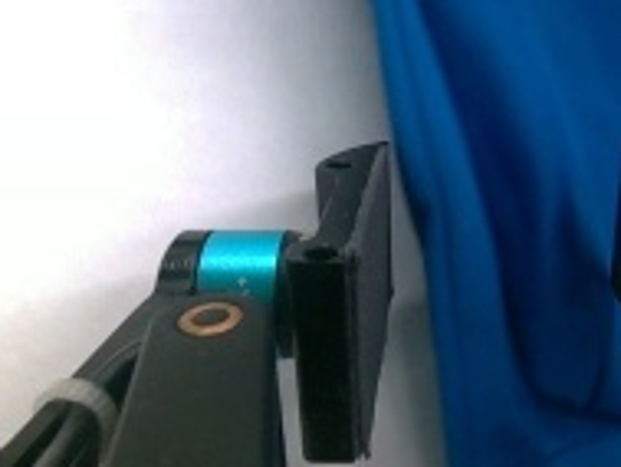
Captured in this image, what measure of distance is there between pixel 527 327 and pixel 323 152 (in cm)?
4.6

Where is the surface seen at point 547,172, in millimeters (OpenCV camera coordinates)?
(40, -10, 116)

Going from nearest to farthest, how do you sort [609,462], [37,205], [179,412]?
[179,412], [609,462], [37,205]

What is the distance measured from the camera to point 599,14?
0.15 meters

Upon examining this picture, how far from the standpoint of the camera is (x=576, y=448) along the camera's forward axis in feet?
0.31

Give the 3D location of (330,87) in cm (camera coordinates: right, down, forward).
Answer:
(0.4, -2.7, 13.2)

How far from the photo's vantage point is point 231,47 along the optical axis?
0.438ft

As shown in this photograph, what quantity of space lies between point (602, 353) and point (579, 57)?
0.07 meters

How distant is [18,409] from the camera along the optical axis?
103 millimetres

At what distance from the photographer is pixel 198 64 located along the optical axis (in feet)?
0.43

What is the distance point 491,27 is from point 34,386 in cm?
9.5

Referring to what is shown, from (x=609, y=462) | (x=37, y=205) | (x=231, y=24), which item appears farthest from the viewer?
(x=231, y=24)

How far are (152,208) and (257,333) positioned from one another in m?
0.05

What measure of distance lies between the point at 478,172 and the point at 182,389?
0.07 metres

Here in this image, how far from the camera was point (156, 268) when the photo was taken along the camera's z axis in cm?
11.4

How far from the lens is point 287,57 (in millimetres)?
134

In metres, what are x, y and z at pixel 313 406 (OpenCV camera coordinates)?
(0.001, 0.018, 0.079)

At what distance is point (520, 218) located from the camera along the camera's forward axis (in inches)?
4.48

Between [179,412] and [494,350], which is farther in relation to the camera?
[494,350]

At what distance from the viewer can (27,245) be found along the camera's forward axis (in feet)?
0.37

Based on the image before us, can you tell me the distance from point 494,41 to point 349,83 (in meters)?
0.03

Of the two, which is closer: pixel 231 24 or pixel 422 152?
pixel 422 152

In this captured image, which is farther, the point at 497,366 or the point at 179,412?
the point at 497,366
